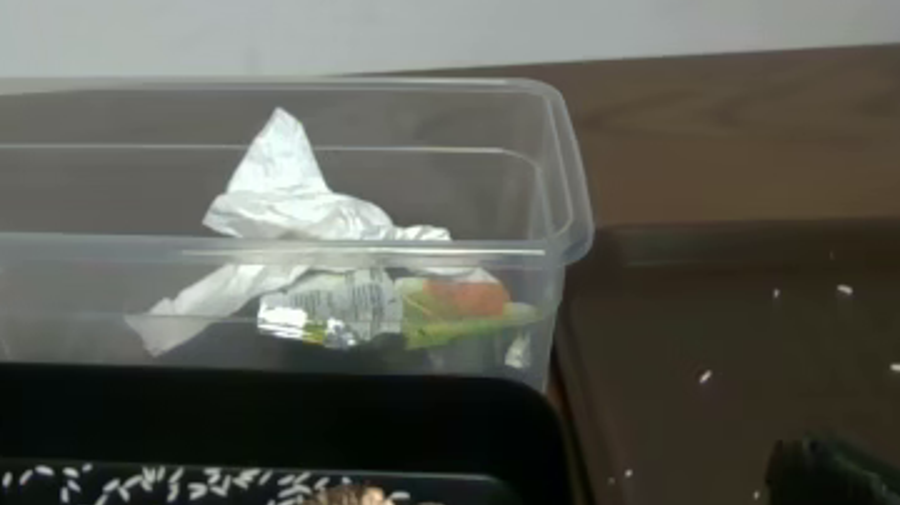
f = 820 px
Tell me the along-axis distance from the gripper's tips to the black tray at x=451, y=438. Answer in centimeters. 15.0 cm ahead.
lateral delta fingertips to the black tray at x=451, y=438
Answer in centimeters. 2.3 cm right.
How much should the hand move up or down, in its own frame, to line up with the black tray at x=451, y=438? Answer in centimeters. Move 13.4 cm down.
